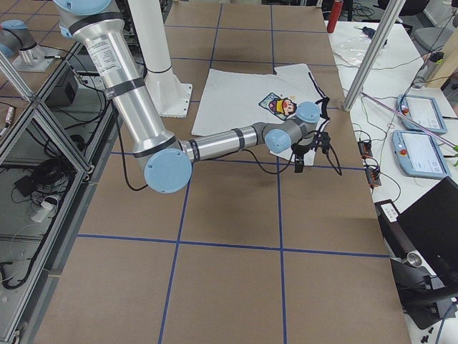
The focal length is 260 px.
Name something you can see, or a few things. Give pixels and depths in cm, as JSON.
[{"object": "metal reacher grabber tool", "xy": [393, 110], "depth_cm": 155.9}, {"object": "orange grey usb hub", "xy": [365, 148], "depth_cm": 137.9}, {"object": "clear plastic bag", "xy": [353, 49], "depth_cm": 197.1}, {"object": "aluminium frame post", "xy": [375, 51], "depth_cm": 114.0}, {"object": "red cylinder bottle", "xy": [335, 11], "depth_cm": 198.2}]
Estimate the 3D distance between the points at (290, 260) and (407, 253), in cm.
48.6
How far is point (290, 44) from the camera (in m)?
1.82
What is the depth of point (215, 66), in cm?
168.0
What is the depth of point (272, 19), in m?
2.04
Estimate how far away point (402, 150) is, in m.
1.36
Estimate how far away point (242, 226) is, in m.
1.06
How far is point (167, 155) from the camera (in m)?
0.63
